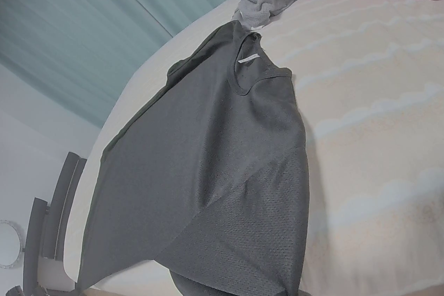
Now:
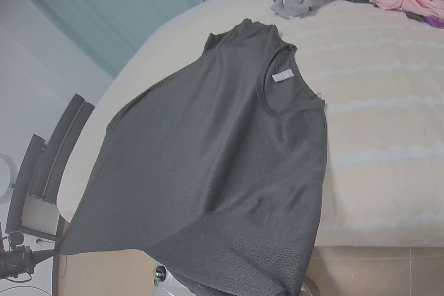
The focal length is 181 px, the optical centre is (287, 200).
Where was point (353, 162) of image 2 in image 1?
[375, 207]
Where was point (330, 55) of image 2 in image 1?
[307, 55]
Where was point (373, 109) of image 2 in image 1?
[384, 115]
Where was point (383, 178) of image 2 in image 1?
[423, 223]
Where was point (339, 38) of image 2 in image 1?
[313, 34]
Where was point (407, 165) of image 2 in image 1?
out of view
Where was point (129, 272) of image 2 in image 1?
out of view
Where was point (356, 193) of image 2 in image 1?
[387, 255]
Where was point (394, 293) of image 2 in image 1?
out of view
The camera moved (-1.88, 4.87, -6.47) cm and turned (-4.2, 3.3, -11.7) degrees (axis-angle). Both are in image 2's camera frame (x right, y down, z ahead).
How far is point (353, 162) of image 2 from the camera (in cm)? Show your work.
Match in image 1: (375, 207)
Lens distortion: too large to triangulate
Estimated depth ≈ 18.7 cm
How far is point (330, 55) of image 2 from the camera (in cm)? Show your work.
Match in image 1: (307, 55)
Lens distortion: too large to triangulate
Estimated depth ≈ 25.1 cm
